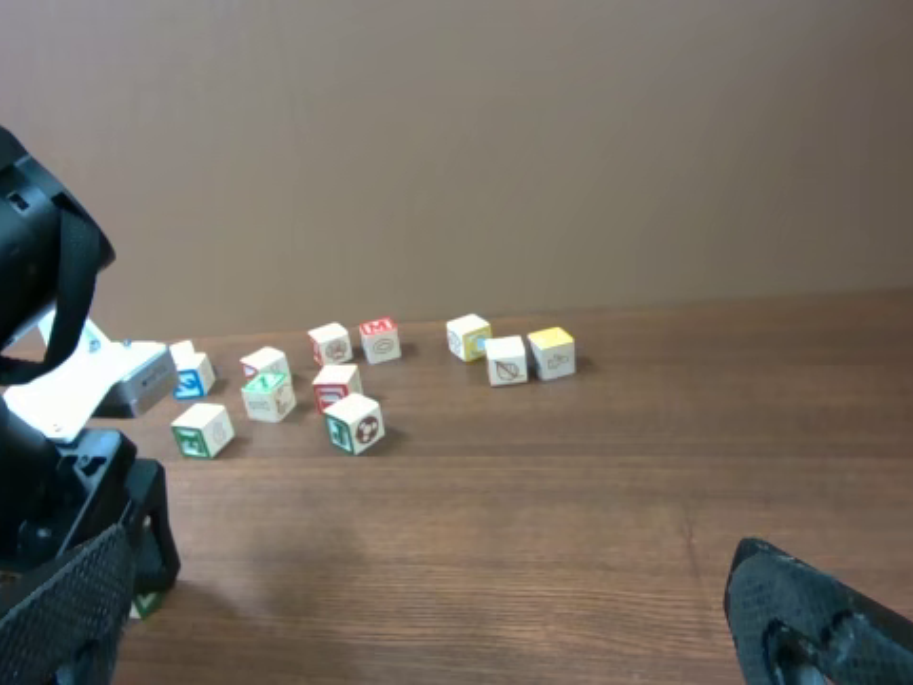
With the camera's leftward direction counted as positive, is the sideways correction the gripper needs to line up with the pale wooden cube at pixel (352, 415) negative or positive?
Answer:
Positive.
Holding the gripper still, which way must the pale wooden cube at pixel (352, 415) be shifted, right or left as the camera sees it, to end up at the gripper?
Answer:
Right.
